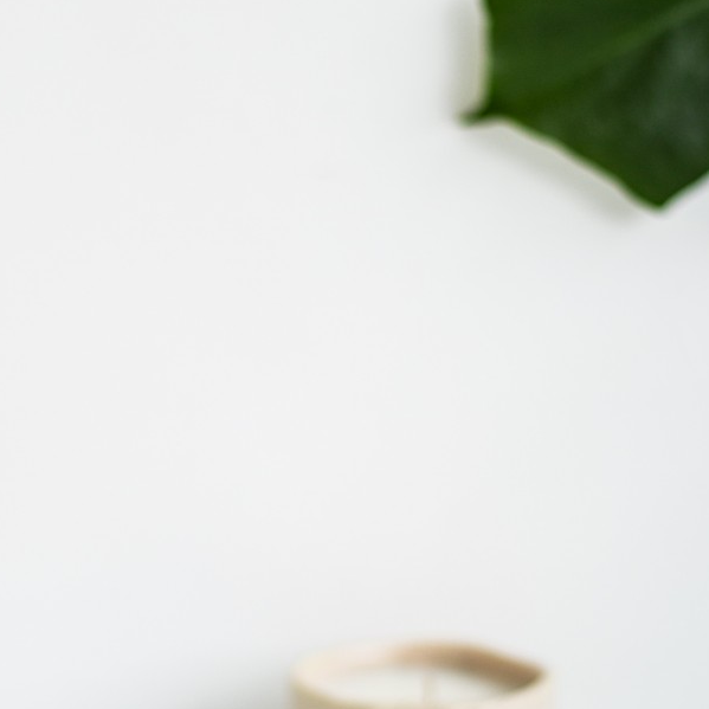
### Report the depth value at the white candle wax located at [414, 684].
a: 37.2 in
b: 70.4 in
a

### Tell me the distance from the viewpoint to the spot at [194, 236].
a: 70.8 in
b: 39.5 in
b

### Does the spot at [289, 276] lie beyond 26 in of the camera?
a: Yes
b: No
a

